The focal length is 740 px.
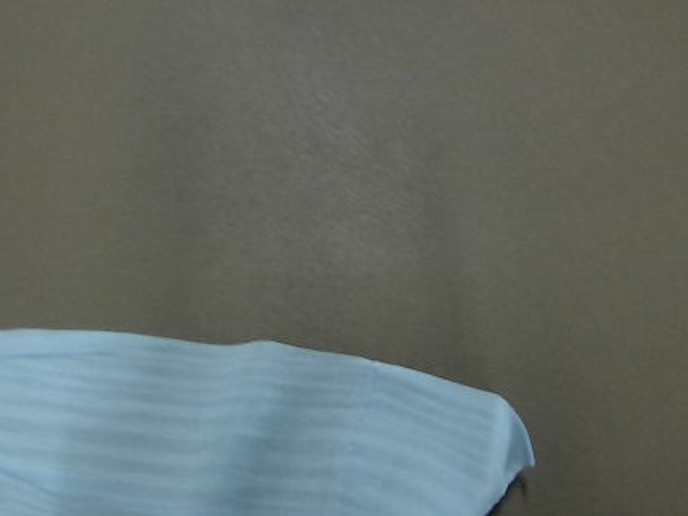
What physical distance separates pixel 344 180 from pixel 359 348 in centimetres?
4.7

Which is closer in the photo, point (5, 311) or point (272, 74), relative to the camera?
point (5, 311)

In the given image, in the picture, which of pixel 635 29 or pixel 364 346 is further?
pixel 635 29

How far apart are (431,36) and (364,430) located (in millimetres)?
118

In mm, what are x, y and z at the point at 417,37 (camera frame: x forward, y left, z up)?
(222, -22, 66)

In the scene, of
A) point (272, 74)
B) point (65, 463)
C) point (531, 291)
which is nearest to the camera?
point (65, 463)

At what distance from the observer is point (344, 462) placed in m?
0.175

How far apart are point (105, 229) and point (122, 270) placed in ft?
0.044

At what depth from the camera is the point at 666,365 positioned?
189 millimetres

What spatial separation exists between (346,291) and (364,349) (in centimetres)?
1.6

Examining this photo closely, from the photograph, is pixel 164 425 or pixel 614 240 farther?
pixel 614 240

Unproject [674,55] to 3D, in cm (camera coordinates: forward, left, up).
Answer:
(22.2, -9.7, 6.0)

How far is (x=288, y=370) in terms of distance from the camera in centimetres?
18.3

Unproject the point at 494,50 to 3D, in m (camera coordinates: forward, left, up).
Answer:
(0.221, -0.044, 0.061)

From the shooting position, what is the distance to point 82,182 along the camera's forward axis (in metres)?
0.203

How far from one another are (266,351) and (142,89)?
8.7 centimetres

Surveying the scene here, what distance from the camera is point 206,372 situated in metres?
0.183

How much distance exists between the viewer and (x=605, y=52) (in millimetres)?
222

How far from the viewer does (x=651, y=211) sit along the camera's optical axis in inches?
8.03

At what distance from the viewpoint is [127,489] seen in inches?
6.78

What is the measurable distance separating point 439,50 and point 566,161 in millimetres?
50

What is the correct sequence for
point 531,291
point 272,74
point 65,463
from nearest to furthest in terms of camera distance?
point 65,463 → point 531,291 → point 272,74

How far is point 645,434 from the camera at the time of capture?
7.18 inches
